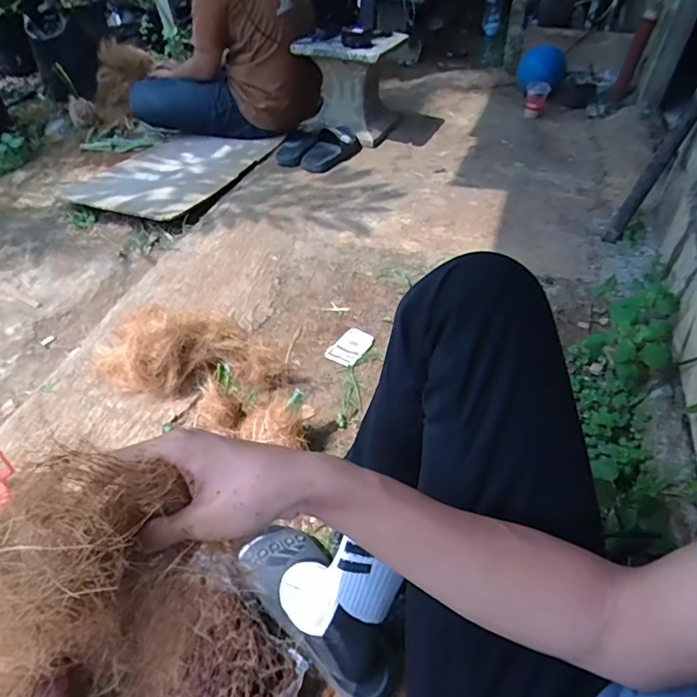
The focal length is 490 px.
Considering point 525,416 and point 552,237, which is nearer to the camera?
point 525,416

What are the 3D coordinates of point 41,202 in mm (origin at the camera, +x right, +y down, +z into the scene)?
(-979, -466, 1567)

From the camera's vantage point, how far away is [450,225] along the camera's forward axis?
133.9 centimetres

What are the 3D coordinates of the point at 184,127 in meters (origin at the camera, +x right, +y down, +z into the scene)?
(-0.649, -0.873, 1.946)

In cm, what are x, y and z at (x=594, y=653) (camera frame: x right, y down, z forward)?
(17.1, 21.2, 34.2)

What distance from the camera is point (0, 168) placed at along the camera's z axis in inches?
68.96

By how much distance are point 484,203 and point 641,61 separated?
833mm

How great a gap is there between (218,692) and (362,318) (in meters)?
0.763

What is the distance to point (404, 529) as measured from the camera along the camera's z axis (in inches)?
13.51

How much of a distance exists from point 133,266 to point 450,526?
1.213 meters

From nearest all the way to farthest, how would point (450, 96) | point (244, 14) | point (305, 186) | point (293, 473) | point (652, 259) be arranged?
point (293, 473)
point (652, 259)
point (305, 186)
point (244, 14)
point (450, 96)

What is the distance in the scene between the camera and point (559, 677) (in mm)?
389

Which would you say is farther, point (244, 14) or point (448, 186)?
point (244, 14)

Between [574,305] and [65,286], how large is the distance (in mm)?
1238

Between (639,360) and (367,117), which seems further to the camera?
(367,117)

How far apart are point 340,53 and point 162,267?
3.613 feet

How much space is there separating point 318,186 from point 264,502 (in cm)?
140.8

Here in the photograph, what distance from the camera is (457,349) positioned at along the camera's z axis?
0.397 m

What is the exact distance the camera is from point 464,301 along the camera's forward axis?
38.4 cm

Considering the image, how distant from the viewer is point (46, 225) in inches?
58.34

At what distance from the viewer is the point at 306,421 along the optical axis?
92.5 cm

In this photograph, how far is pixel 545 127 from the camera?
1771 millimetres

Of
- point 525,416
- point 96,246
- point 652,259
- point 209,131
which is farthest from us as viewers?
point 209,131
